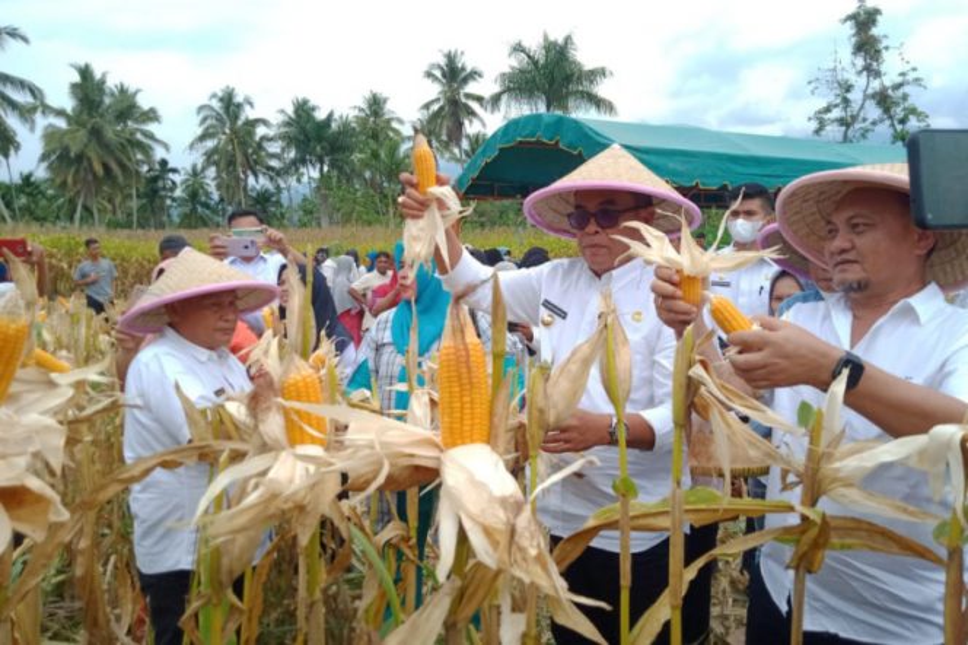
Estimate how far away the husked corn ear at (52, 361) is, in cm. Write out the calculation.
Endpoints: (32, 351), (70, 370)
Actual size ≈ 6.8 cm
Apparent size = √((70 - 32)² + (370 - 351)²) = 42 px
Focal length ≈ 770 px
Depth = focal length · actual size / apparent size = 770 · 6.8 / 42 = 124.7 cm
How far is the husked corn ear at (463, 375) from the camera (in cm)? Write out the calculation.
Endpoints: (459, 302), (466, 444)
Actual size ≈ 18.5 cm
Apparent size = √((466 - 459)² + (444 - 302)²) = 142 px
Depth = focal length · actual size / apparent size = 770 · 18.5 / 142 = 100.3 cm
